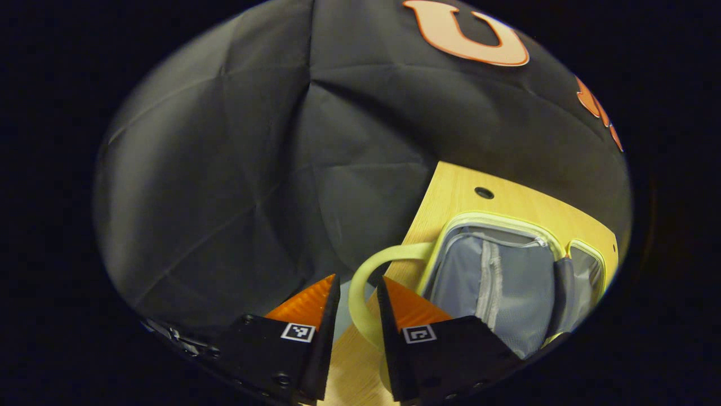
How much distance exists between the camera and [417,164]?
57.9 cm

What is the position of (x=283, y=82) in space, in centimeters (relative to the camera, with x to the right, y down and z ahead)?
(-21.0, -38.4, 34.7)

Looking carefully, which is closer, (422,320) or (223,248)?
(422,320)

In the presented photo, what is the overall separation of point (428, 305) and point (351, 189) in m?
0.553

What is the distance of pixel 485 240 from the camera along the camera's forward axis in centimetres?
22.5

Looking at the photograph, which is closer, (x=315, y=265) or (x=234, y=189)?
(x=234, y=189)

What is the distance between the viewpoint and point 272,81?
12.71 inches

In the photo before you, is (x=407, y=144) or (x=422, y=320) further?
(x=407, y=144)

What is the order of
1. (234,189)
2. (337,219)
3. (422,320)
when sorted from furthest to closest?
1. (337,219)
2. (234,189)
3. (422,320)

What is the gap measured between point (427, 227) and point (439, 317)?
0.245 m

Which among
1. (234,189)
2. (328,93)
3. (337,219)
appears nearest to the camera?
(234,189)

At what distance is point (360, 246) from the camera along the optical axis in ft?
2.568

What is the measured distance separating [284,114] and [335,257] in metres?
0.727

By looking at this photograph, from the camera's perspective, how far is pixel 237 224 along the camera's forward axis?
41.3 cm

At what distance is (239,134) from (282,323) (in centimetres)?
45.3

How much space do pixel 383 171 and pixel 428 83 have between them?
0.359 m

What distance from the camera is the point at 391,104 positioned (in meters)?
0.438

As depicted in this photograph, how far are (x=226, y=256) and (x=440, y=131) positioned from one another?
2.461 feet

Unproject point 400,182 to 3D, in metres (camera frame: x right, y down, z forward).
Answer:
(0.144, -0.094, 0.621)

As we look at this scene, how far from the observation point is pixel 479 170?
480mm

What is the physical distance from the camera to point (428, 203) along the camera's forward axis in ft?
1.213

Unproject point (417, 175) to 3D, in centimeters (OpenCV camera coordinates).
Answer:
(20.1, -12.3, 60.4)

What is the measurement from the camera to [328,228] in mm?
708
